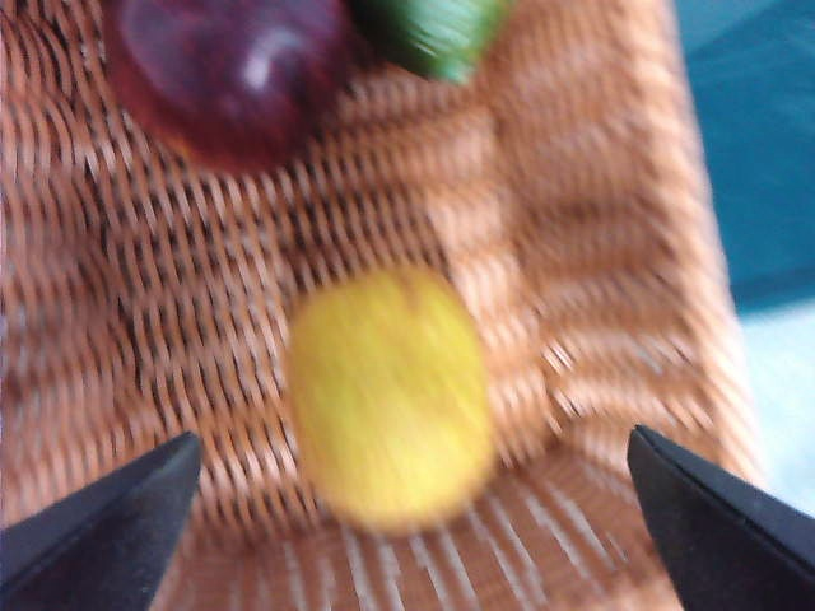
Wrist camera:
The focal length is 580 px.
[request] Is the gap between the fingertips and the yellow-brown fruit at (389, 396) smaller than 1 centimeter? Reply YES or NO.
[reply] NO.
